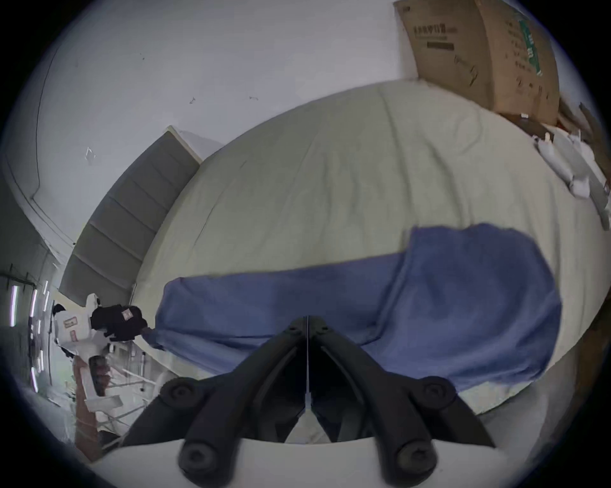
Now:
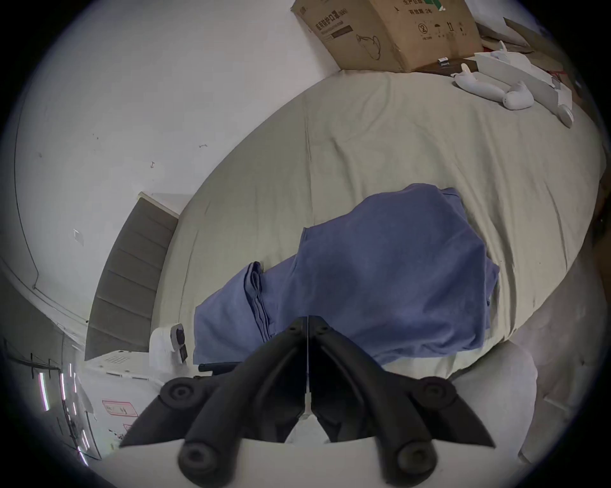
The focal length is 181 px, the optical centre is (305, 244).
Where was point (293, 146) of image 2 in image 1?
[376, 131]
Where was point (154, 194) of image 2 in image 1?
[182, 131]
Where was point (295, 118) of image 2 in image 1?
[372, 105]
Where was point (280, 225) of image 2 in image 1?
[364, 211]
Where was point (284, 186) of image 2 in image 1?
[369, 169]
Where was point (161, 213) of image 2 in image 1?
[184, 154]
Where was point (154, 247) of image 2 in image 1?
[166, 186]
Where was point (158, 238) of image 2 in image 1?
[173, 179]
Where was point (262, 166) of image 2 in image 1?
[332, 138]
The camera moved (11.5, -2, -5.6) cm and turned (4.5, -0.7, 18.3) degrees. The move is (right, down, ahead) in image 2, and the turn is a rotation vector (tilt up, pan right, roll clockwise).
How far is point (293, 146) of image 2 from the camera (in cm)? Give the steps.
Match in image 1: (376, 131)
Lens distortion: too large to triangulate
Depth ≈ 42.7 cm
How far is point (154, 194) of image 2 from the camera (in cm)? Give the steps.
Match in image 1: (182, 131)
Lens distortion: too large to triangulate
Depth ≈ 99.6 cm
